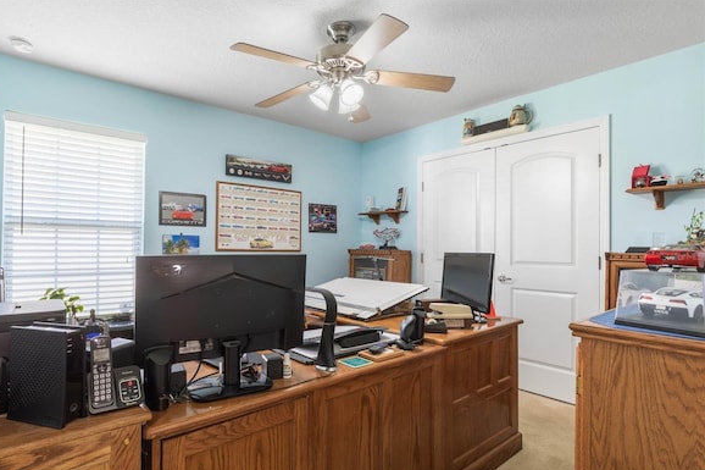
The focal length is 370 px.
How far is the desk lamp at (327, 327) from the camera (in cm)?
152.8
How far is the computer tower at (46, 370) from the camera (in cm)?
98.0
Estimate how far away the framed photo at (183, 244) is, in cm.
360.9
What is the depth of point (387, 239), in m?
4.652
